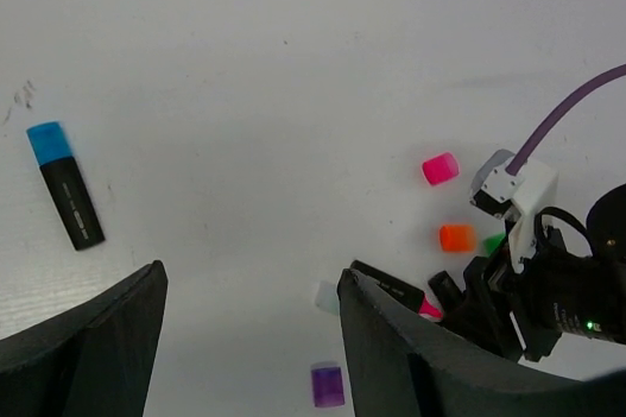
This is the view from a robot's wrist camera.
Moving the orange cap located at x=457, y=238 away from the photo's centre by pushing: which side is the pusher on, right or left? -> Left
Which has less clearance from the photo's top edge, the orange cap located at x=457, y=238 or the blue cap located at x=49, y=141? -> The blue cap
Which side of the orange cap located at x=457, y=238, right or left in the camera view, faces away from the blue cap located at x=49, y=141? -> Right
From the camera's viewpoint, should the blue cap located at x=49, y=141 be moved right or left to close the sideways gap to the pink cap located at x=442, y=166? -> Right
